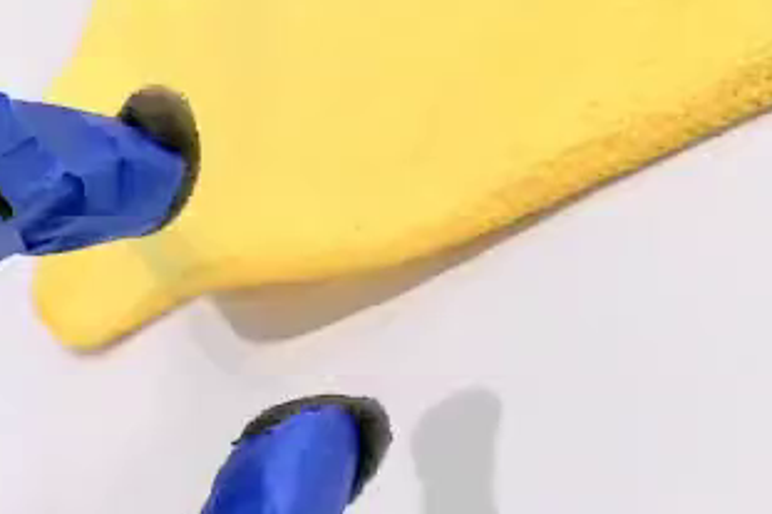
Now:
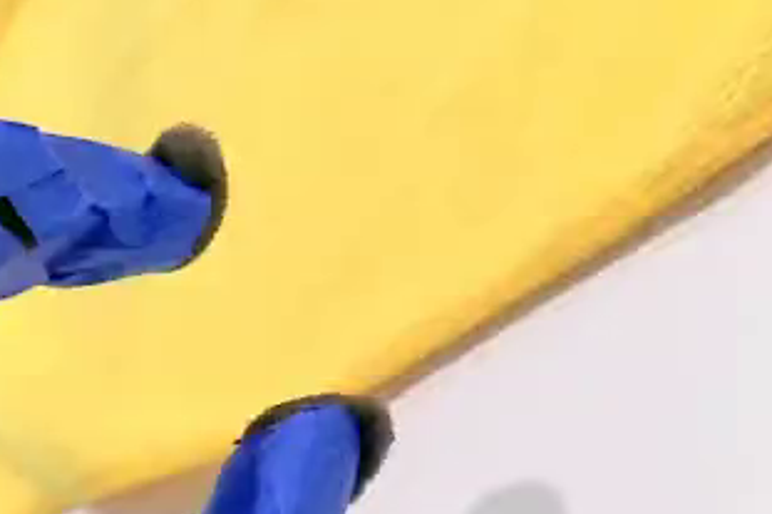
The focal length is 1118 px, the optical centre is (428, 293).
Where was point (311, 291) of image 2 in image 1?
[479, 72]
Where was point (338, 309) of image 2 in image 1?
[509, 94]
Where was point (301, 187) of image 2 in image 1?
out of view
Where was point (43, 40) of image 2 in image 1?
out of view
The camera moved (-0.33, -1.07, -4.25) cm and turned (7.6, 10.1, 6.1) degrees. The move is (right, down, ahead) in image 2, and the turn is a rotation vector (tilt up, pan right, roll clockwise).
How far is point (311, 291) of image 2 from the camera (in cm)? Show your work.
In image 1: (479, 72)
Lens distortion: small
Without the rotation = (479, 72) rotated by (-7.6, -10.1, -6.1) degrees = (266, 228)
Disparity in y = 228 - 291 = -63 px
Pixels from centre = 228 - 293 = -65 px
Depth = (focal length * move down - pixels from centre * move ahead) / disparity = (1118 * (-1.07) - (-65) * (-4.25)) / (-63) = (-1196.26 - 276.25) / (-63) = -1472.51 / (-63) = 23.4 cm
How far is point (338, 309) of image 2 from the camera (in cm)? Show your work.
In image 1: (509, 94)
Lens distortion: small
Without the rotation = (509, 94) rotated by (-7.6, -10.1, -6.1) degrees = (298, 247)
Disparity in y = 247 - 309 = -62 px
Pixels from centre = 247 - 293 = -46 px
Depth = (focal length * move down - pixels from centre * move ahead) / disparity = (1118 * (-1.07) - (-46) * (-4.25)) / (-62) = (-1196.26 - 195.5) / (-62) = -1391.76 / (-62) = 22.4 cm
